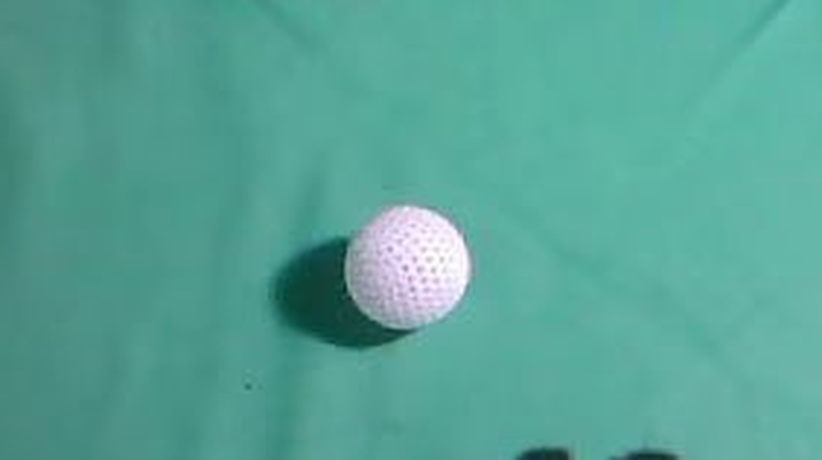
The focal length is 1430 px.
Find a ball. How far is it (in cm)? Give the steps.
Location: (406, 257)
Opposite edges: (362, 312), (451, 224)
Span in pixels = √((451 - 362)² + (312 - 224)²) = 125 px
Real span ≈ 4.0 cm
Distance = focal length · real span / span in pixels = 1430 · 4.0 / 125 = 45.8 cm
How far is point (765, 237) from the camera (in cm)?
51.0
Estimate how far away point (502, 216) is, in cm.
50.7
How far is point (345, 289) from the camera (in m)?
0.489
